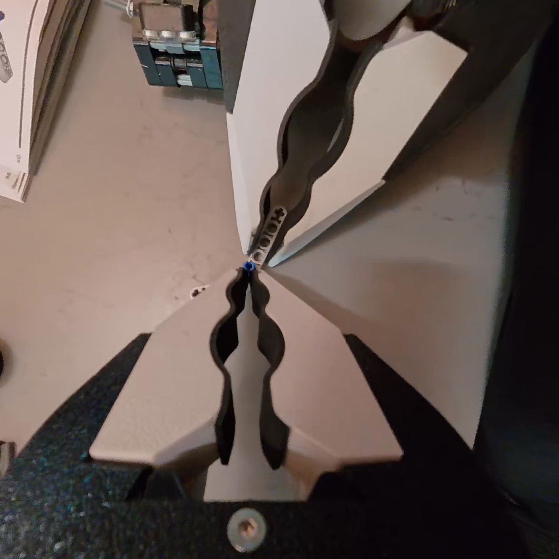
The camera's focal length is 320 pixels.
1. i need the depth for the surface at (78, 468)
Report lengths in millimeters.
55 millimeters
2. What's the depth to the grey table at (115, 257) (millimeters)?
167 millimeters
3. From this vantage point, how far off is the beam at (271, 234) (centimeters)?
16.4 centimeters
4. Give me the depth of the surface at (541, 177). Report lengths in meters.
0.168 meters
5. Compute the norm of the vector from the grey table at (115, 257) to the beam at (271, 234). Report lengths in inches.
3.3 inches
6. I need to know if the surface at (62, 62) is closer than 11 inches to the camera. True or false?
true
